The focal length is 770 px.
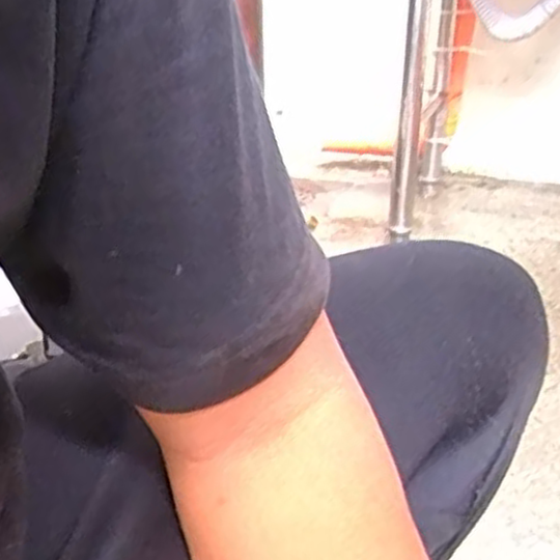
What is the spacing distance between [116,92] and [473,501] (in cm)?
27.2

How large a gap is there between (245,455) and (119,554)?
0.221 feet

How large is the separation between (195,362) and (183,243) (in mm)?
43

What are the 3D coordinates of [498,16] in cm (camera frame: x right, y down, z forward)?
(40.7, -49.5, 150.8)

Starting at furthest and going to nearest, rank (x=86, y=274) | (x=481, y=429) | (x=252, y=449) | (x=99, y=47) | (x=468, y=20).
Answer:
(x=468, y=20) > (x=481, y=429) > (x=252, y=449) > (x=86, y=274) > (x=99, y=47)

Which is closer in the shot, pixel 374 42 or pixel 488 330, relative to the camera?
pixel 488 330

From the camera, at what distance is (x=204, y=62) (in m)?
0.231

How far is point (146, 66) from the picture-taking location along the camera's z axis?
219 millimetres

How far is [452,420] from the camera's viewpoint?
0.393 metres

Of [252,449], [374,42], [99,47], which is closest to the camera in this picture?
[99,47]

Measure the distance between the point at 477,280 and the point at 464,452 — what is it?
0.365 feet

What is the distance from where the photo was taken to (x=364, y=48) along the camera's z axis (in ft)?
4.546

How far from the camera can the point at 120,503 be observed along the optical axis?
0.314 m

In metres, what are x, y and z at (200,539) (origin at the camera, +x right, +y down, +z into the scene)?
(-0.032, 0.104, 0.302)

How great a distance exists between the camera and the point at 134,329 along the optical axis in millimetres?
248

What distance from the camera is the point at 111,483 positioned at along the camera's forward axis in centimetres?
32.1

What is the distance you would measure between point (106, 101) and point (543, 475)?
28.93 inches

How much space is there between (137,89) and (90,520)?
176mm

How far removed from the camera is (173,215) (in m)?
0.233

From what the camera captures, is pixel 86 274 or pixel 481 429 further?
pixel 481 429

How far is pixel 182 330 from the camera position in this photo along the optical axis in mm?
248

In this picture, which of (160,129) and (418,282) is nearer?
(160,129)

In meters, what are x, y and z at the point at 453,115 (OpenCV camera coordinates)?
(0.361, -0.343, 1.665)
